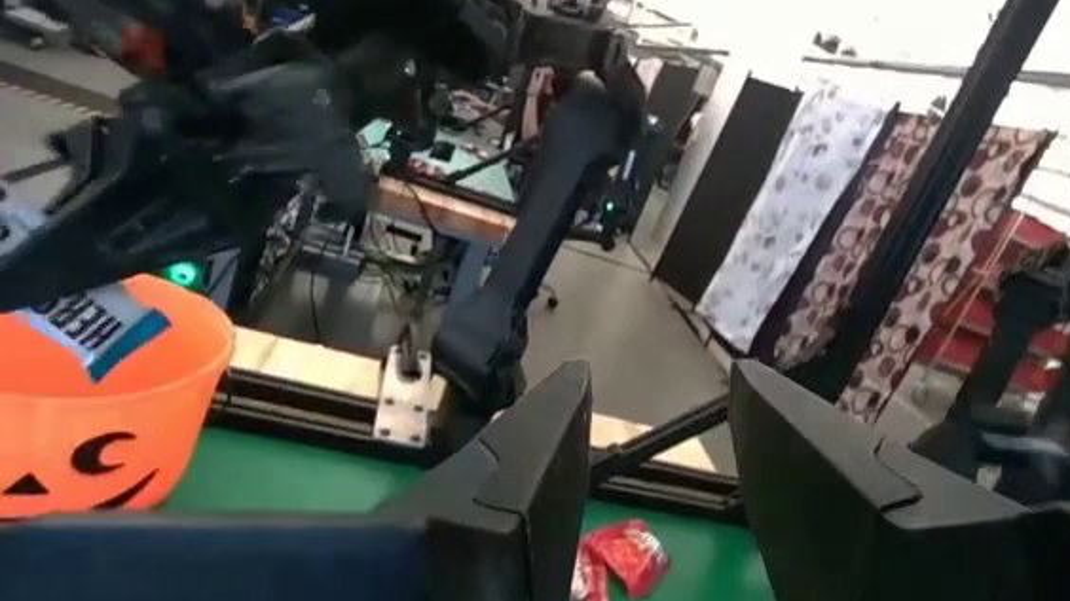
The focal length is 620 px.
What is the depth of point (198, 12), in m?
0.23
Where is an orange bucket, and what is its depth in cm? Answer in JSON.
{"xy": [99, 438], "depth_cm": 35.7}
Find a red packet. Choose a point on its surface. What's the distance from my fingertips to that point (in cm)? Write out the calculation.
Where the fingertips would meet: at (668, 391), depth ≈ 11.0 cm
Red packet: at (627, 545), depth ≈ 58.8 cm
Forward = object depth - fingertip depth = 58.8 - 11.0 = 47.8 cm
Right of the fingertips ≈ 0.5 cm
Down from the fingertips ≈ 23.1 cm
Distance = sqrt(forward^2 + right^2 + down^2) = sqrt(47.8^2 + 0.5^2 + 23.1^2) = 53.1 cm
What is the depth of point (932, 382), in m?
3.88
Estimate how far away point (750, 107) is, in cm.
400.3
